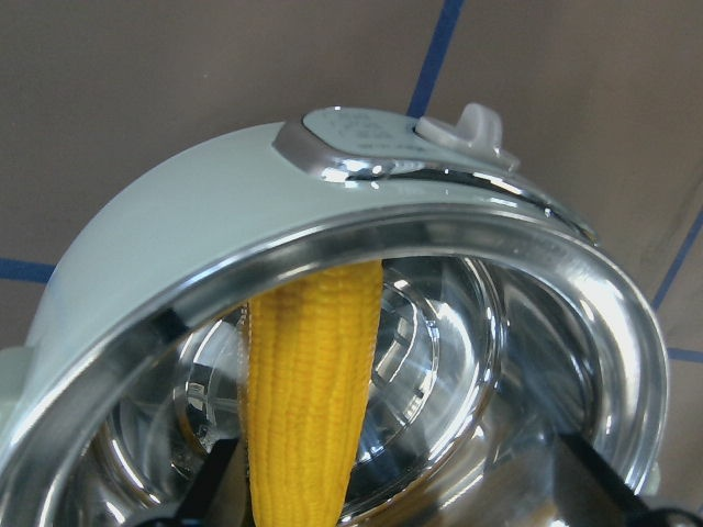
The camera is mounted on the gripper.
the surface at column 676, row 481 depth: 20 in.
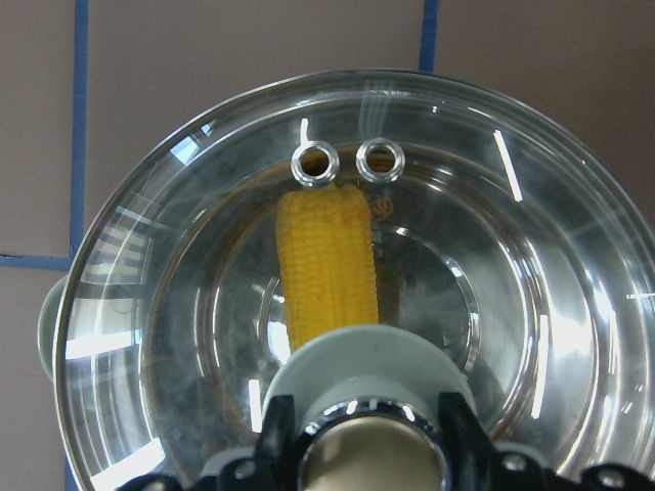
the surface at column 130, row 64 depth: 13 in.
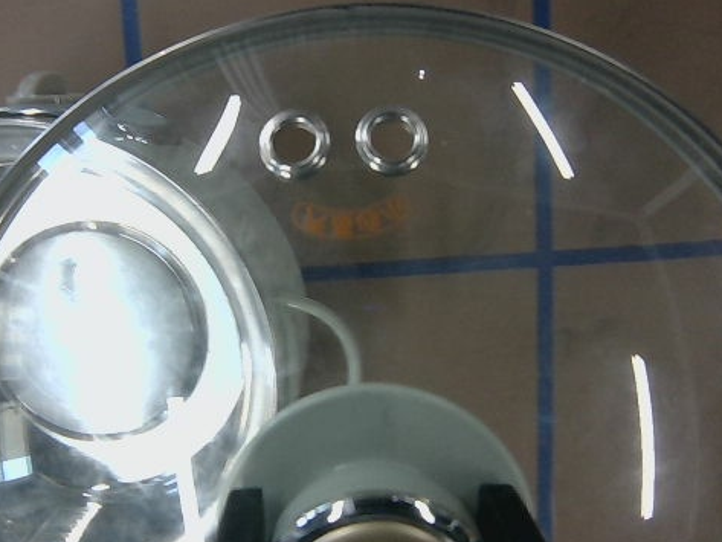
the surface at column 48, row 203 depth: 8 in.
